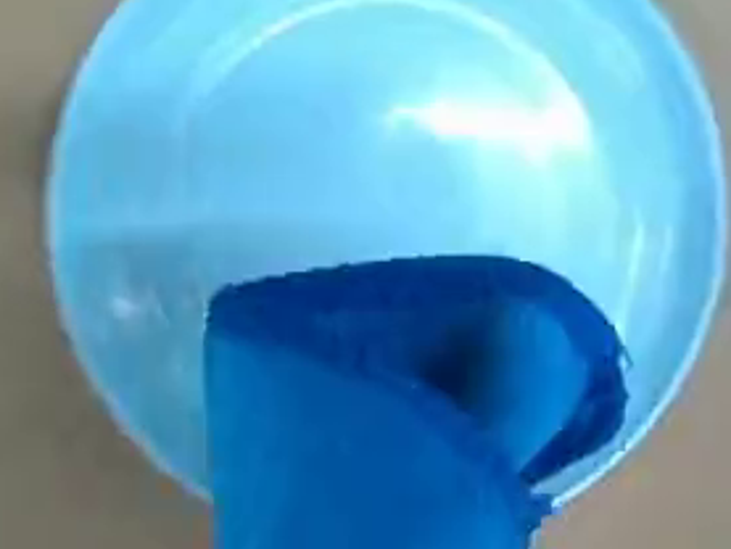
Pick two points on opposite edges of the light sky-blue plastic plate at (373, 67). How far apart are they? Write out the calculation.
True span: about 19.5 cm
Opposite edges: (51, 179), (724, 193)
Apparent span = sqrt((724 - 51)^2 + (193 - 179)^2) = 673 px
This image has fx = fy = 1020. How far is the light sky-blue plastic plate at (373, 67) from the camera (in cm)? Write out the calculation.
Depth = focal length * true span / apparent span = 1020 * 19.5 / 673 = 29.6 cm
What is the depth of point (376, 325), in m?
0.144
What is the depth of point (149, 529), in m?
0.336
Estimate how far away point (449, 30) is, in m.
0.303
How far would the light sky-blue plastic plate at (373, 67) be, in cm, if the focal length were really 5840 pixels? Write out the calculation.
Depth = focal length * true span / apparent span = 5840 * 19.5 / 673 = 169.2 cm
